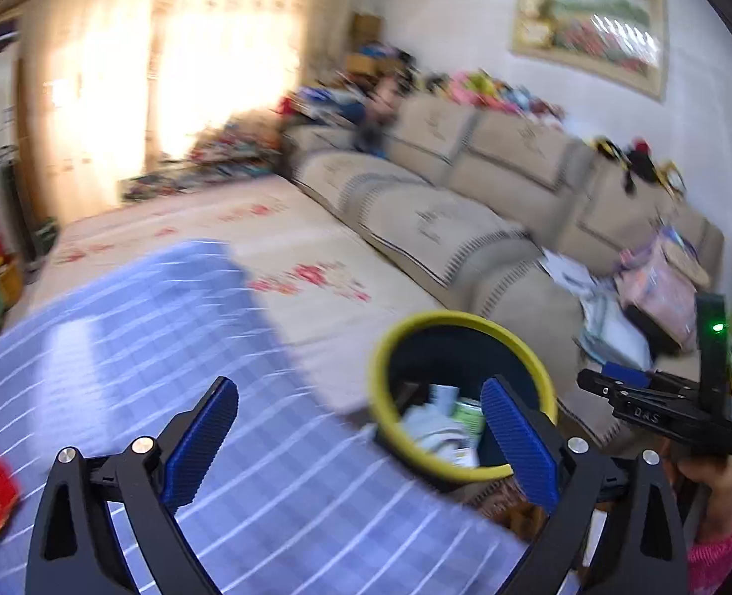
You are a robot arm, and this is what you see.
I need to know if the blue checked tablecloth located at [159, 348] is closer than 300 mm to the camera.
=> yes
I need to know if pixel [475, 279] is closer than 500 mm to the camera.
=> no
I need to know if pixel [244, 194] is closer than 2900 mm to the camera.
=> yes
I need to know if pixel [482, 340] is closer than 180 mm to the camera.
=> no
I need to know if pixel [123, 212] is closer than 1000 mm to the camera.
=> no
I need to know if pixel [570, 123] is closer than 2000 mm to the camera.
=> yes
